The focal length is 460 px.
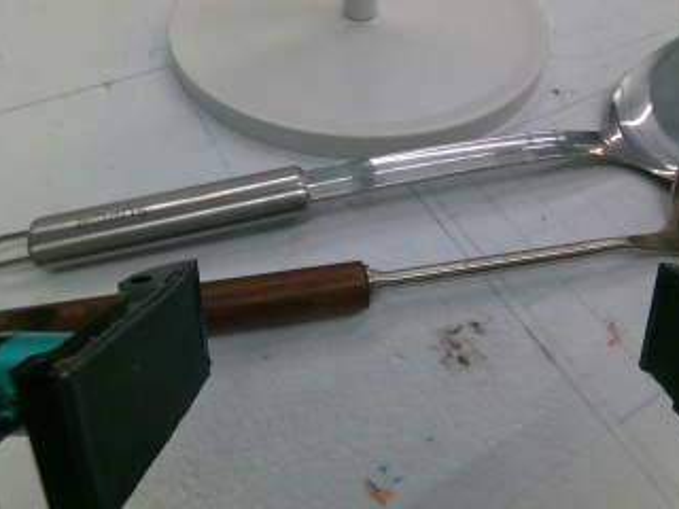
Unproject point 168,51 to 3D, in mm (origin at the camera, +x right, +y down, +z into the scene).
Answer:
(-93, -111, 257)

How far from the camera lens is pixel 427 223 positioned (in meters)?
0.18

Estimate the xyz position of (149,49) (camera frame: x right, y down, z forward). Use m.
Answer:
(-0.103, -0.112, 0.258)

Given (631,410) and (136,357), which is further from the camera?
(631,410)

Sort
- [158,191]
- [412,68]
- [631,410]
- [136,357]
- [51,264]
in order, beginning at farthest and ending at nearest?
[412,68] > [158,191] > [51,264] > [631,410] > [136,357]

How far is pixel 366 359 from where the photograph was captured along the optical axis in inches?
6.05

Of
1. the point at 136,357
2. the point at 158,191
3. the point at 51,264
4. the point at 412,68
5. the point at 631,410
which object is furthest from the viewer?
the point at 412,68

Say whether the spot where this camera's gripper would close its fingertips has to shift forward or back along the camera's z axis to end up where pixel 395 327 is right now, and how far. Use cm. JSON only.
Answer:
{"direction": "forward", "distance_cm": 4.9}

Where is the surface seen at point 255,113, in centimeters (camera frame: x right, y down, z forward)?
(-3.7, -6.3, 20.8)

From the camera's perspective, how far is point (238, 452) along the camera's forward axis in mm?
139

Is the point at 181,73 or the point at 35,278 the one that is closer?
the point at 35,278

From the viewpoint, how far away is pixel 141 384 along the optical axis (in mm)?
73

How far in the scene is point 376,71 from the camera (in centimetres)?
22.5

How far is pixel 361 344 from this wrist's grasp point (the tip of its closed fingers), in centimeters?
5.3

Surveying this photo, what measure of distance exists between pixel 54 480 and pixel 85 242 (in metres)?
0.13

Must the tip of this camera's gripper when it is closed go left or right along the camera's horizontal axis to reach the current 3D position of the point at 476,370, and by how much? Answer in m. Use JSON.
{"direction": "right", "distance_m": 0.026}

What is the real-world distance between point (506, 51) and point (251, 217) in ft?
0.54

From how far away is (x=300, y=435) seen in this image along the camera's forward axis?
0.14 metres

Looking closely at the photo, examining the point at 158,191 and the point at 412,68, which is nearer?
the point at 158,191

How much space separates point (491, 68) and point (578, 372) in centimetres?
15.5

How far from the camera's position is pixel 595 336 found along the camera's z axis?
0.15m

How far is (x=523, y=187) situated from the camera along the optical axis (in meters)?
0.19

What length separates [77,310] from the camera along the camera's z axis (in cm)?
14.7

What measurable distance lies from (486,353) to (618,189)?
103 mm

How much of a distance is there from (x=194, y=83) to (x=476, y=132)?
135 millimetres

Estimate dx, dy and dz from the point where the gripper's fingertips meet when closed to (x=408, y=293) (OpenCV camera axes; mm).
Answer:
(6, 8, 56)

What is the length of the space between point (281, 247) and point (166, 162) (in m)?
0.07
